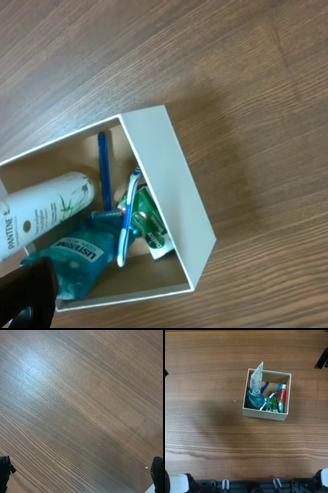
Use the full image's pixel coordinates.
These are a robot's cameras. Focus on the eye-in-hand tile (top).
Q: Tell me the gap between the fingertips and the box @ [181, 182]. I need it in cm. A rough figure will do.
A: Roughly 24cm.
